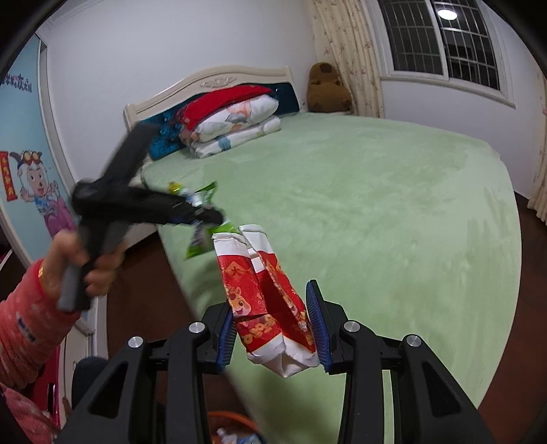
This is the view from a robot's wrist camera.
(1) Depth of the red packet seen at 267,301 from the viewer? Round it. Don't use digits.
Solution: Eleven centimetres
(2) Give me the range from the camera to the surface at 328,322. Round it. Don't use digits.
Solution: Eight centimetres
(3) Find the distance between the bed seen at 376,204 and the camera. Round it. Don't use digits.
Solution: Forty-one centimetres
(4) I'm checking: the surface at 344,113 further than 500 centimetres from the camera? Return a boolean.
Solution: False
